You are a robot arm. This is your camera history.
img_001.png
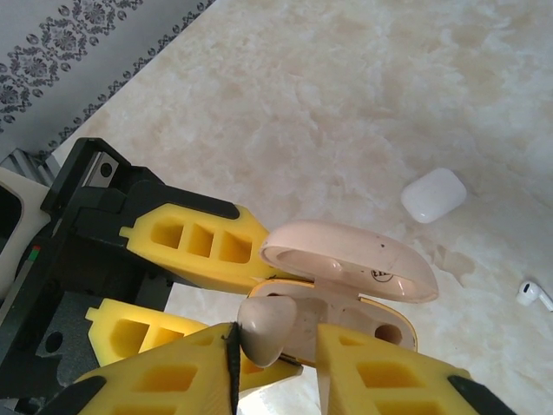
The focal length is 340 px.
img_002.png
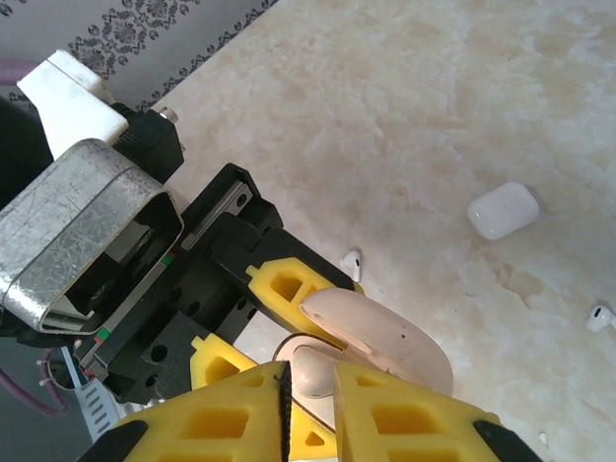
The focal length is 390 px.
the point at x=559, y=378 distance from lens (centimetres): 32.2
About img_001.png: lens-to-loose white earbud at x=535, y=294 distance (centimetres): 30.0
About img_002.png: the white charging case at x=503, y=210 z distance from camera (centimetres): 36.5
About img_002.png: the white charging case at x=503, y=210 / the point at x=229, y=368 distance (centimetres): 32.2
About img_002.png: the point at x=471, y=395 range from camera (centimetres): 33.6
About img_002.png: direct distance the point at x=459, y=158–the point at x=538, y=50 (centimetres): 15.9
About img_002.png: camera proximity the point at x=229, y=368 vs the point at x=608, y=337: point at x=229, y=368
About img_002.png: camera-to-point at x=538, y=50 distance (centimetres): 43.3
